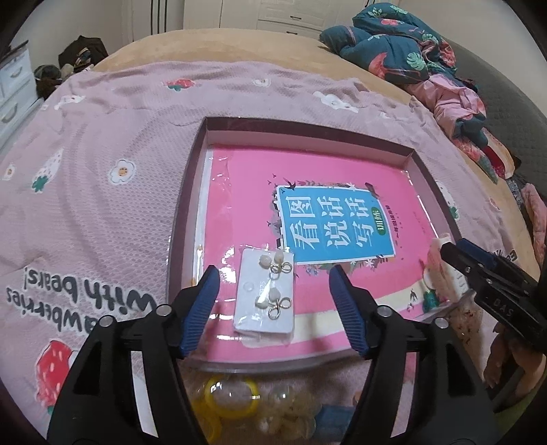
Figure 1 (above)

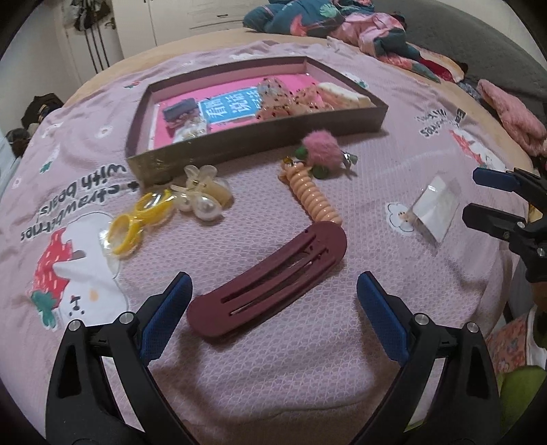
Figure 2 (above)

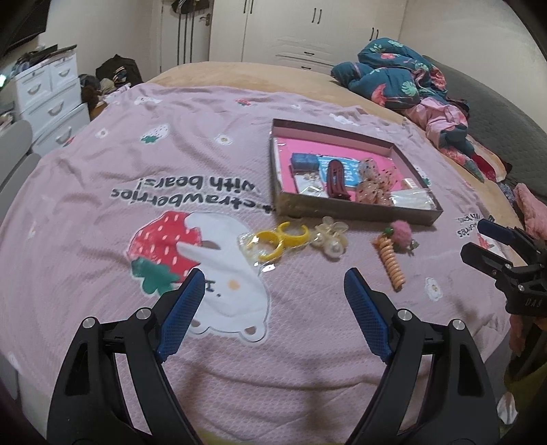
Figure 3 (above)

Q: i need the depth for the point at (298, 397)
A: approximately 5.0 inches
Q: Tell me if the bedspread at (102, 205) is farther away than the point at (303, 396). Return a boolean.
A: true
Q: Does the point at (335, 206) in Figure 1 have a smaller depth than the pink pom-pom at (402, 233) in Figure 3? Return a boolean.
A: true
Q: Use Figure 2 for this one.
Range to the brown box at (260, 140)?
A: approximately 7.5 inches
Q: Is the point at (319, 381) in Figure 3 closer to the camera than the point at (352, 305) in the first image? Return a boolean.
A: false
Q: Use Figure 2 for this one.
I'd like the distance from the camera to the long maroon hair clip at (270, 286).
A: approximately 4.7 inches
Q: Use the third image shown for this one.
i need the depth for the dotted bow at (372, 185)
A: approximately 11.9 inches
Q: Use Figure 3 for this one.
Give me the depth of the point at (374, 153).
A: approximately 17.5 inches
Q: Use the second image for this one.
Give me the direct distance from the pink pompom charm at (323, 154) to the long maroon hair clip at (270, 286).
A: approximately 4.7 inches
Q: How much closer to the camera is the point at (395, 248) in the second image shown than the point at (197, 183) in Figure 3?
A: 5.2 inches
